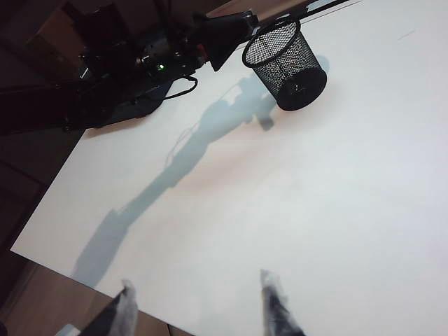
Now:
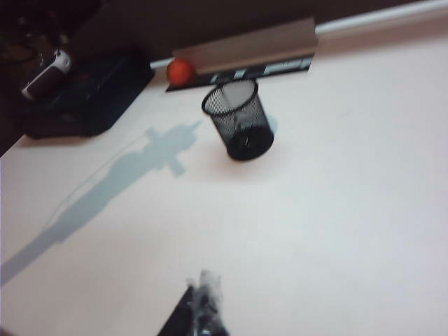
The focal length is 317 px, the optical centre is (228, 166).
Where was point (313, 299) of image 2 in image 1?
[392, 243]
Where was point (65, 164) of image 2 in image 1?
[128, 146]
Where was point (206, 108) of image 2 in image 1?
[247, 60]
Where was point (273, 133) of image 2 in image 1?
[325, 73]
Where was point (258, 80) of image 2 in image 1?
[301, 20]
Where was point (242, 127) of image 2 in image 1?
[290, 74]
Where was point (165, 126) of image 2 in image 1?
[211, 91]
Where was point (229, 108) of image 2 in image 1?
[272, 57]
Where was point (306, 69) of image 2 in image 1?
out of view
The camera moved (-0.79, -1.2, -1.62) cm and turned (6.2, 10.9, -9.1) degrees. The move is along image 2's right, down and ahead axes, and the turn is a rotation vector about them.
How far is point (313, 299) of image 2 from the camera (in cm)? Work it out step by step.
Same point in image 1: (392, 243)
Lens distortion: small
With the camera's turn undone = (392, 243) rotated by (-6.2, -10.9, 9.1) degrees = (310, 293)
Shift in y = 293 - 299 = -6 px, too small to triangulate
Estimated depth ≈ 32.8 cm
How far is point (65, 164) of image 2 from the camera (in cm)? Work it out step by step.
Same point in image 1: (128, 146)
Lens distortion: small
With the camera's turn undone = (128, 146) rotated by (-6.2, -10.9, 9.1) degrees = (59, 158)
Shift in x = 59 - 65 = -6 px, too small to triangulate
Estimated depth ≈ 75.4 cm
